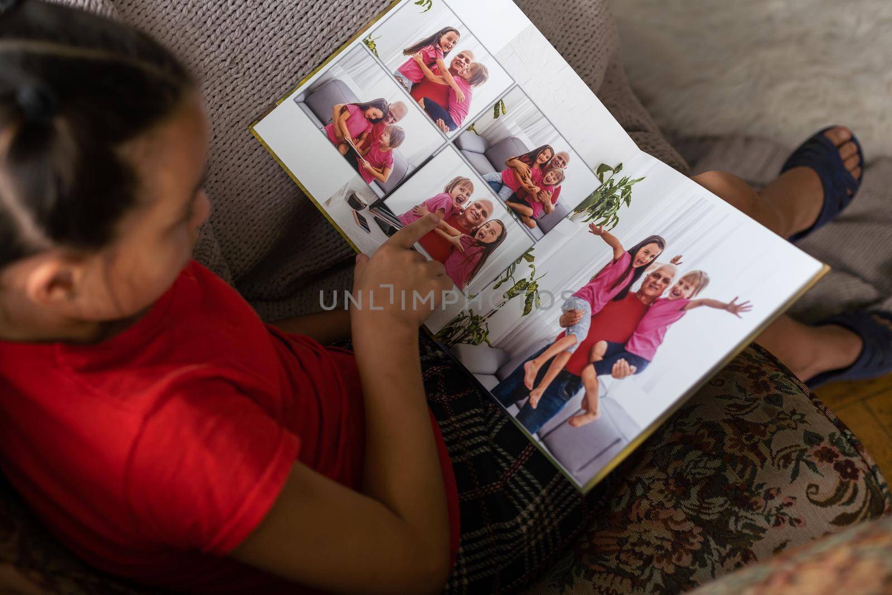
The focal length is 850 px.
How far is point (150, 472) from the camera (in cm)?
60.6
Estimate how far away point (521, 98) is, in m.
0.864
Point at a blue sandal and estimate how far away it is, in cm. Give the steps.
Pixel: (827, 174)
Endpoints: (823, 129), (830, 220)
Size in pixels = √((830 - 823)² + (220 - 129)²) = 91 px
Real size ≈ 13.0 cm
Distance = focal length · real size / size in pixels = 850 · 13.0 / 91 = 121.4 cm
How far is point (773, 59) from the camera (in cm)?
135.6
